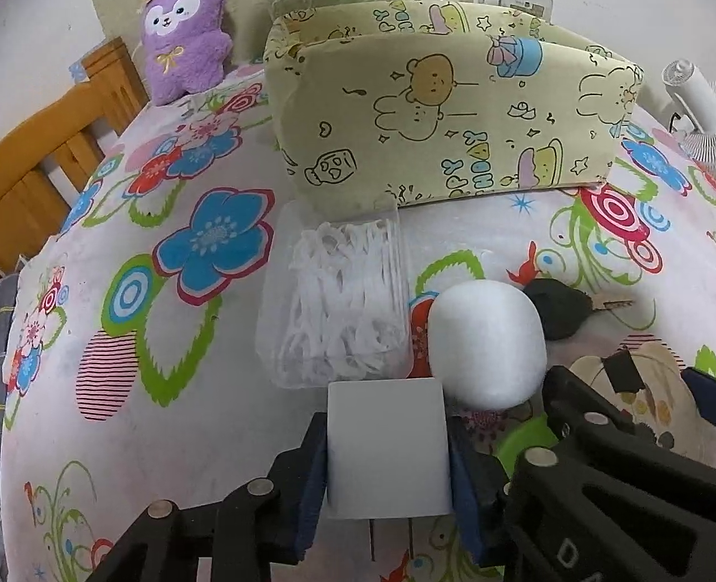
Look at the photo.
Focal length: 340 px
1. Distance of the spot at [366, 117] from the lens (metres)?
0.132 metres
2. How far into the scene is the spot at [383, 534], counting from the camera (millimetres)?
100 millimetres
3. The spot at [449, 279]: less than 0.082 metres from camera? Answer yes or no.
no
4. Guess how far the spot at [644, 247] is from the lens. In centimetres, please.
15.8 centimetres
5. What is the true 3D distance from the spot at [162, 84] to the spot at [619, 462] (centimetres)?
56.9 centimetres
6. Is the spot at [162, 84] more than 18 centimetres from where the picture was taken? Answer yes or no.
yes
